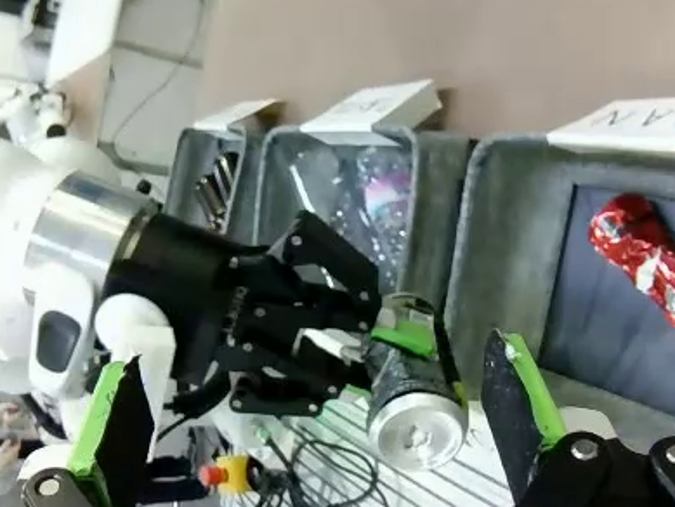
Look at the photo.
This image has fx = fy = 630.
Can you tell me whether the red can at <663, 273> or the point at <625, 13> is closer to the camera? -> The red can at <663, 273>.
what is distance between the held dark can at <415, 408> and the point at <632, 162> -> Around 281 mm, point to point.
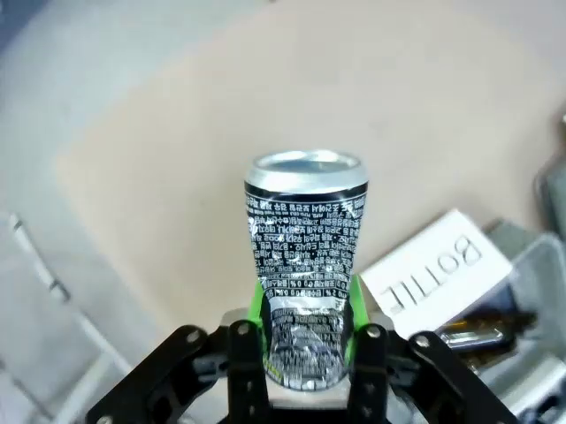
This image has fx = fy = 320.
Can you tell me whether the table at <266, 116> or the dark printed can at <305, 231> is closer to the camera? -> The dark printed can.
what is distance between the dark printed can at <305, 231> and the table at <266, 116> -> Around 219 mm, point to point.
